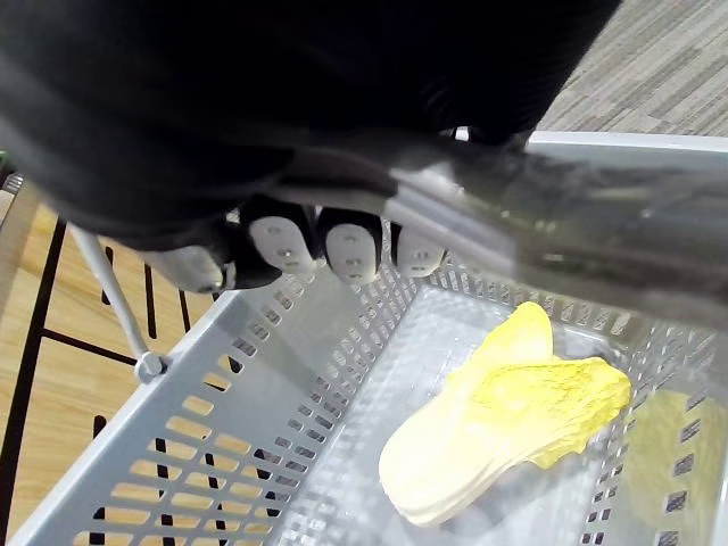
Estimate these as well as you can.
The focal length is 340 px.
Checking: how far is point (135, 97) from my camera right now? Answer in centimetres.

4.6 cm.

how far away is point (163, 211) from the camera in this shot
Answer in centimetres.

6.1 cm.

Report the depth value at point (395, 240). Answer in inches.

3.3 in.

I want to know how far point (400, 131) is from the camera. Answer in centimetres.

6.1 cm.

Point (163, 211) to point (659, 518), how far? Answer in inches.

7.6 in.

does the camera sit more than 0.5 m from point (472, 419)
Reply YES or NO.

NO.

